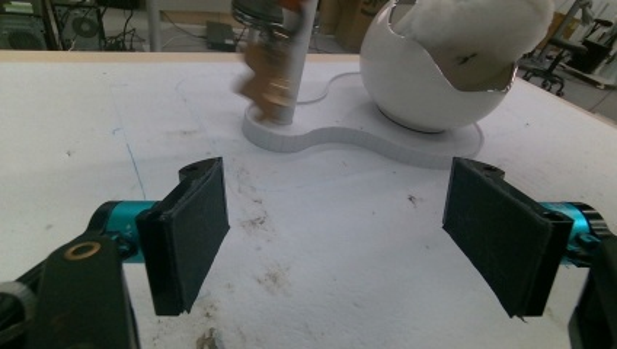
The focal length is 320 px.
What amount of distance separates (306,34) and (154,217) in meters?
0.18

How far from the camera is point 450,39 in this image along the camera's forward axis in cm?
23.9

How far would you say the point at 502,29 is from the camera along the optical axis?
238mm

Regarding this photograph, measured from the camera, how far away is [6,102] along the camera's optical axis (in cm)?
22.2

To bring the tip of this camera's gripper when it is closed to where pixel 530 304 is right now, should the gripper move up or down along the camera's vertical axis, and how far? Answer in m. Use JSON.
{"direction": "down", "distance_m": 0.023}

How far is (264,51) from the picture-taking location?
219 mm

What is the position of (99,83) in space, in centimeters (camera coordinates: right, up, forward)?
(-17.9, 7.8, 26.9)

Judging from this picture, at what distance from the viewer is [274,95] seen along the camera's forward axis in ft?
0.77

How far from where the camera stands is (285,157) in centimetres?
24.5

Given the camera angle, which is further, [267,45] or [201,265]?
[267,45]

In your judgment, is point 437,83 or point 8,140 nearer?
point 8,140

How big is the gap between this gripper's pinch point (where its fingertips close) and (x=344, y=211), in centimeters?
10.2

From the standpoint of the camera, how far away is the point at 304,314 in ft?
0.50

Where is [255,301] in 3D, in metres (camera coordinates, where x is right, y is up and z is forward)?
(-0.026, -0.061, 0.151)

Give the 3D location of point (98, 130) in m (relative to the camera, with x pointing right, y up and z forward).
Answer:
(-0.149, 0.031, 0.221)

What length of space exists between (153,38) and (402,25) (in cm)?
168.7

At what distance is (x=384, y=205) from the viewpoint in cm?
22.7

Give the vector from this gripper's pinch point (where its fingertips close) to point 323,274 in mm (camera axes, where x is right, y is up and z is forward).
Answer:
(-1, -47, 58)

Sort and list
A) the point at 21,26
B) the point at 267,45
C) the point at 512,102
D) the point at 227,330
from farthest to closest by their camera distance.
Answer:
the point at 21,26
the point at 512,102
the point at 267,45
the point at 227,330

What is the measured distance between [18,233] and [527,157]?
0.43 metres

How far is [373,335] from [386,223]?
79 millimetres

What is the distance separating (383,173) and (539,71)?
3.79 meters

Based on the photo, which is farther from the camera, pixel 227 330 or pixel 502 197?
pixel 227 330

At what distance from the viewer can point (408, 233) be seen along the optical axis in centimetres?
21.0

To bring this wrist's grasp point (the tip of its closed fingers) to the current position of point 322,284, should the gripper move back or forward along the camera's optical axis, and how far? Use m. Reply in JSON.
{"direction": "forward", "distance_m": 0.053}

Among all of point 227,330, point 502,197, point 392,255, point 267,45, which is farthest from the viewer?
point 267,45

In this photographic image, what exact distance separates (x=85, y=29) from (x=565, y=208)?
166.9cm
